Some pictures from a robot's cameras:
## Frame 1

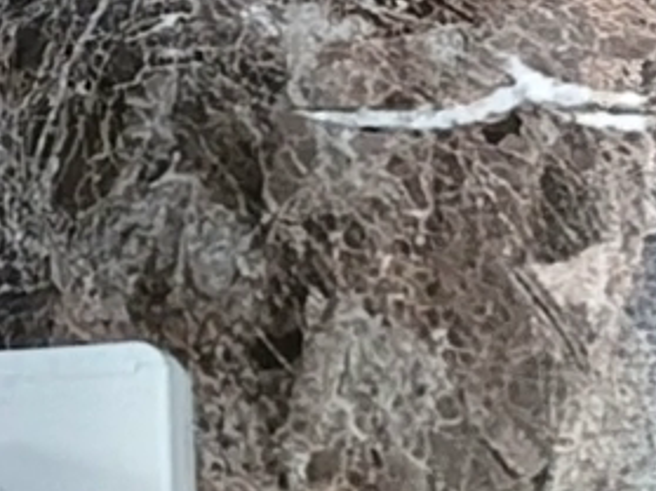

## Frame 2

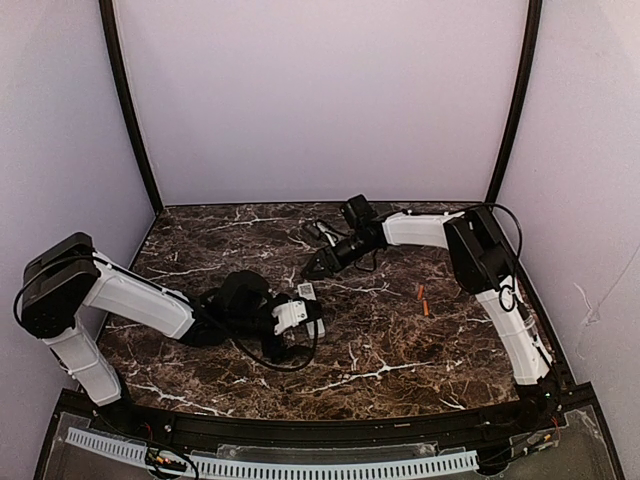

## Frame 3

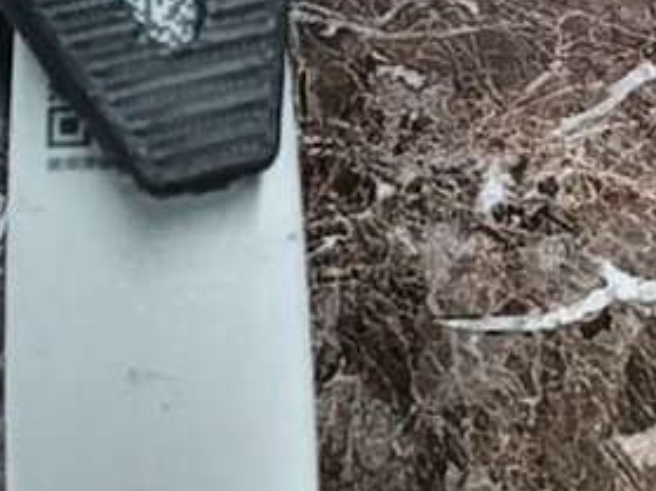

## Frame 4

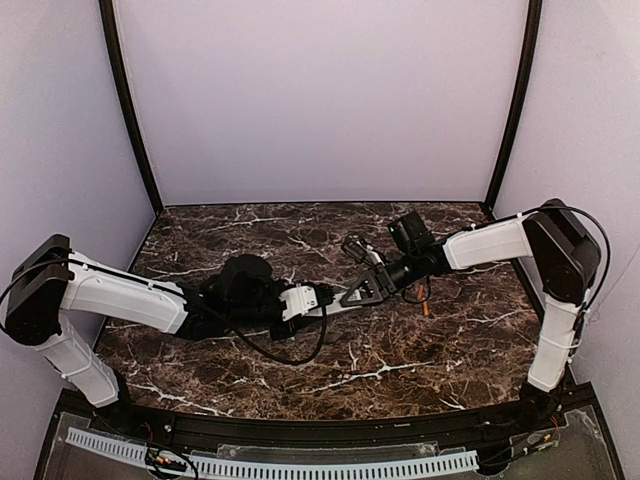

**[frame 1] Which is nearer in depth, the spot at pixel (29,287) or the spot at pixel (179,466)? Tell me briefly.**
Going with the spot at pixel (179,466).

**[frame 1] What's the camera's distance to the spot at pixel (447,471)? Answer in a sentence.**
It's about 0.14 metres away.

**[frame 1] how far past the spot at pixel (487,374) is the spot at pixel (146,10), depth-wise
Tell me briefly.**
Close to 0.03 metres.

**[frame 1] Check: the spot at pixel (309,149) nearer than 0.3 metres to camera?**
Yes.

